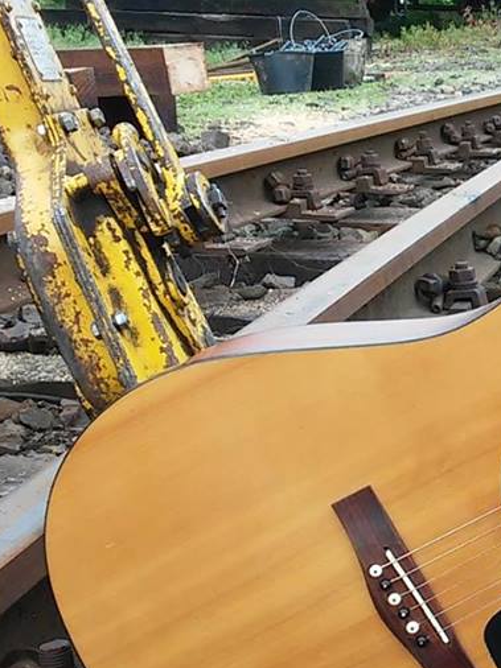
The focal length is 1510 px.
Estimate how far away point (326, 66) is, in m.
12.211
